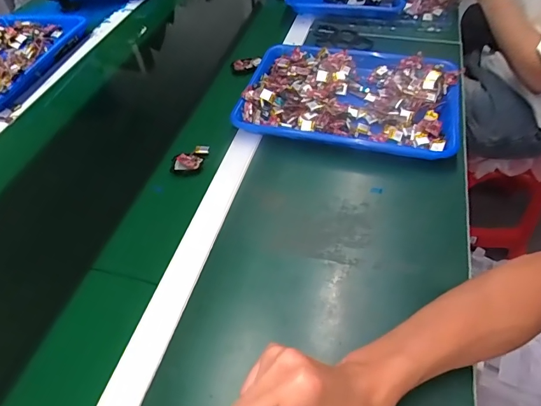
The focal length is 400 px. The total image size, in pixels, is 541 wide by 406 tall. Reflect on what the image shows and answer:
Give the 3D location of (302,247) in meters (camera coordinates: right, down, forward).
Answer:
(0.038, 0.055, 0.487)

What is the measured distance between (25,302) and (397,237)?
1.16 metres

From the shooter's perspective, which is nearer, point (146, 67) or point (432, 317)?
point (432, 317)

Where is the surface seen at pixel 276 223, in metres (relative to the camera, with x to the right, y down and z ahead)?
(0.008, 0.026, 0.509)

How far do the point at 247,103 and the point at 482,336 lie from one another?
17.04 inches

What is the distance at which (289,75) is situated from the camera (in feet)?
2.24

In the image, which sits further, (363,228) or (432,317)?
(363,228)

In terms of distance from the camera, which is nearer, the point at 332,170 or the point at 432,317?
the point at 432,317

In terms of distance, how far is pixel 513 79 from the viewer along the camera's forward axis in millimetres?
871

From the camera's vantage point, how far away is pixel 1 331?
1.14 meters

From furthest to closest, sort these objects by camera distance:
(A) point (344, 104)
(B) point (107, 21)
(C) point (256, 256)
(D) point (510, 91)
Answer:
1. (B) point (107, 21)
2. (D) point (510, 91)
3. (A) point (344, 104)
4. (C) point (256, 256)

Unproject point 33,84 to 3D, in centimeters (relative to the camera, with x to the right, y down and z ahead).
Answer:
(-44.5, -22.3, 74.8)

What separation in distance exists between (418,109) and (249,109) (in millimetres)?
256

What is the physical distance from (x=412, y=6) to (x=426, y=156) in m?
0.47

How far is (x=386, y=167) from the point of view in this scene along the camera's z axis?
57.7 centimetres

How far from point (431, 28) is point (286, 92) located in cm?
39.4

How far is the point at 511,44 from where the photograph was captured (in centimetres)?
83.6

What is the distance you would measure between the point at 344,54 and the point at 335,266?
423mm

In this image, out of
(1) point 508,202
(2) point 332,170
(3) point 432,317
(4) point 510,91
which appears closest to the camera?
(3) point 432,317

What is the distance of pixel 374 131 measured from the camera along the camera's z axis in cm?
60.4

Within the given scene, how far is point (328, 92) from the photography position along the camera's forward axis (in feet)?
2.19

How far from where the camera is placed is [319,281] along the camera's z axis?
1.499ft

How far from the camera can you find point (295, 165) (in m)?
0.59
